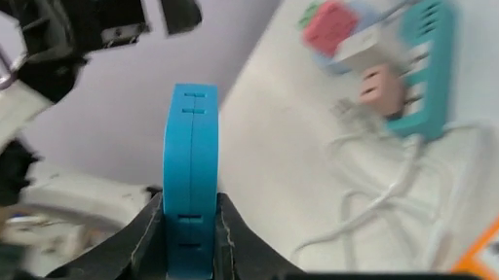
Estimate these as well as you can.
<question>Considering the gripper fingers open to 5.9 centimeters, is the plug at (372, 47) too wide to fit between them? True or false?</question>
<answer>False</answer>
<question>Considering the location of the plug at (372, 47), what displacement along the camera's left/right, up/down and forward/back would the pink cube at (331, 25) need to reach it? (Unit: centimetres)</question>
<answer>right: 0.2; down: 6.3; back: 12.0</answer>
